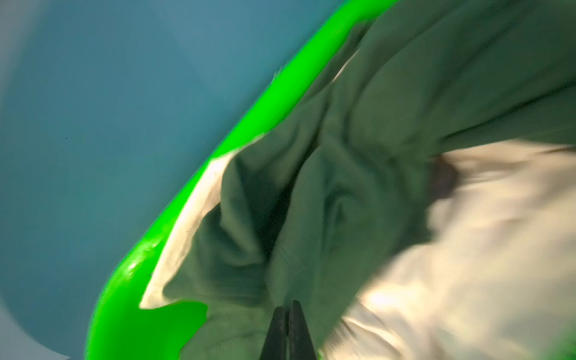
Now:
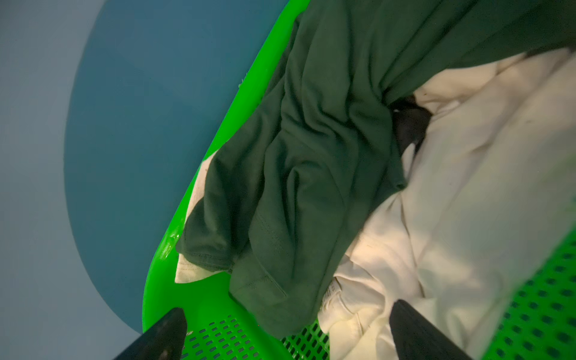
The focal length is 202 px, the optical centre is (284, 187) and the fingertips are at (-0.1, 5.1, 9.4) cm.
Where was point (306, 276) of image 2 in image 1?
[313, 316]
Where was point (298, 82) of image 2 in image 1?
[352, 100]
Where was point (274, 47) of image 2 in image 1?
[321, 48]
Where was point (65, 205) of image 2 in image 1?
out of view
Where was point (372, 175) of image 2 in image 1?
[403, 221]
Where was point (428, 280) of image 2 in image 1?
[449, 343]
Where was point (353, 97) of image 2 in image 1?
[416, 137]
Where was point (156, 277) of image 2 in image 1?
[114, 300]
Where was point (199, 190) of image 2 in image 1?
[212, 193]
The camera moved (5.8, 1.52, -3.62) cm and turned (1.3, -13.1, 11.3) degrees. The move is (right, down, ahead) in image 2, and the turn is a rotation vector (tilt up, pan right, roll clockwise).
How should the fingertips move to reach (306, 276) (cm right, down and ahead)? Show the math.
In image 1: (313, 316)
Lens distortion: small
Without the rotation = (313, 316) rotated by (-1.3, 13.1, -11.3) degrees = (392, 319)
Parallax in x = 392 - 306 = 86 px
Pixels from centre = 392 - 284 = 108 px
Depth = (focal length * move right - pixels from centre * move ahead) / parallax = (202 * 5.8 - 108 * (-3.62)) / 86 = (1171.6 - (-390.96)) / 86 = 1562.56 / 86 = 18.2 cm
Right of the camera ≈ 2.0 cm
Down from the camera ≈ 7.5 cm
From the fingertips = (right, down, depth) - fingertips = (2.0, 7.5, 18.2) - (-0.1, 5.1, 9.4) = (2.1, 2.4, 8.8) cm
Between the fingers? no
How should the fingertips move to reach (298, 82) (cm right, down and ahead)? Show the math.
In image 1: (352, 100)
Lens distortion: small
Without the rotation = (352, 100) rotated by (-1.3, 13.1, -11.3) degrees = (387, 79)
Parallax in x = 387 - 298 = 89 px
Pixels from centre = 387 - 284 = 103 px
Depth = (focal length * move right - pixels from centre * move ahead) / parallax = (202 * 5.8 - 103 * (-3.62)) / 89 = (1171.6 - (-372.86)) / 89 = 1544.46 / 89 = 17.4 cm
Right of the camera ≈ 1.3 cm
Down from the camera ≈ -8.4 cm
From the fingertips = (right, down, depth) - fingertips = (1.3, -8.4, 17.4) - (-0.1, 5.1, 9.4) = (1.4, -13.5, 8.0) cm
Between the fingers? no
